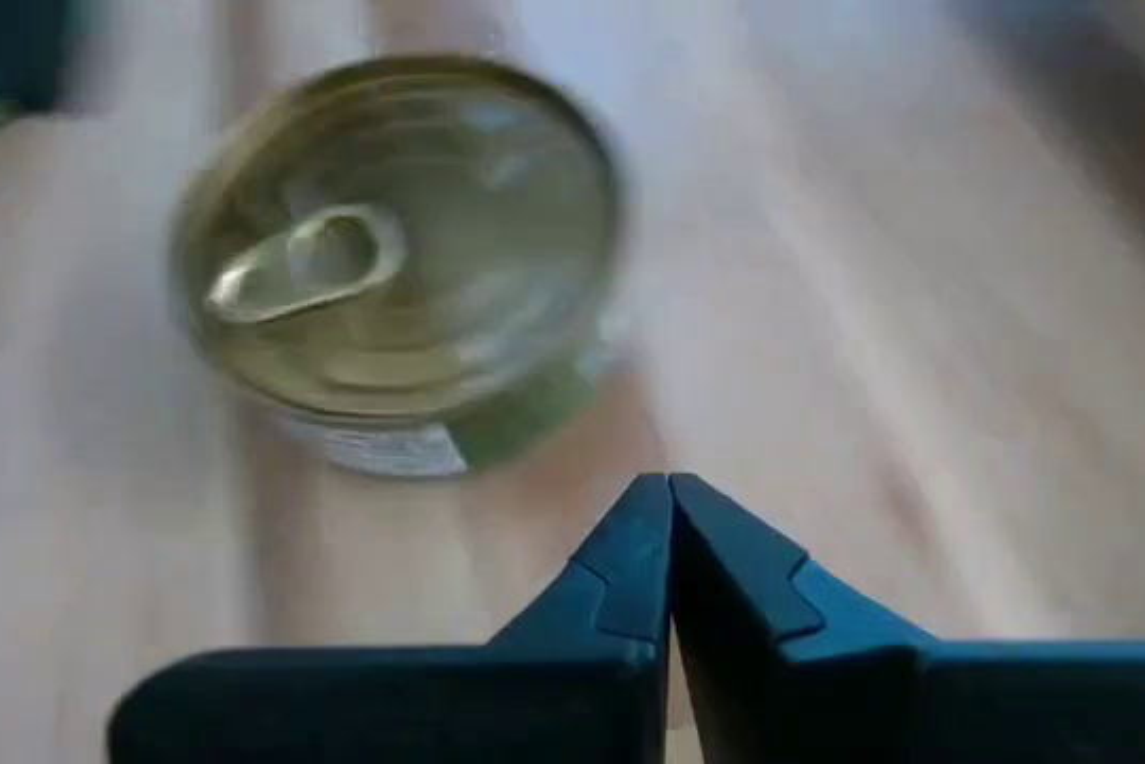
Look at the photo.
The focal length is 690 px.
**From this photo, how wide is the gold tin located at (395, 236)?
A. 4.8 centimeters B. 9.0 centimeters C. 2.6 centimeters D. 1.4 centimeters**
B.

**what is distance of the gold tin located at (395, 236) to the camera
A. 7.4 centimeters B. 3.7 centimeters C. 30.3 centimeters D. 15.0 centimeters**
D.

